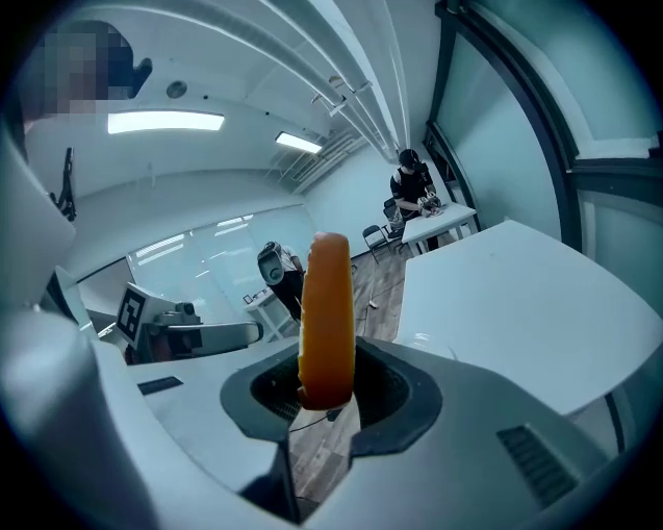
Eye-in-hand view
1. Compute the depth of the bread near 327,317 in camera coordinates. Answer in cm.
About 7.1 cm.
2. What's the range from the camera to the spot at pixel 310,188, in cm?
About 430.0 cm.
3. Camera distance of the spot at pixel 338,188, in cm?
About 392.9 cm.
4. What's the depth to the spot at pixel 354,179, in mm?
About 3657 mm.
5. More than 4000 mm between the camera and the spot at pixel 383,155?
No.
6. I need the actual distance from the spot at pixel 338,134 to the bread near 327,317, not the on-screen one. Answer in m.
About 4.130 m.
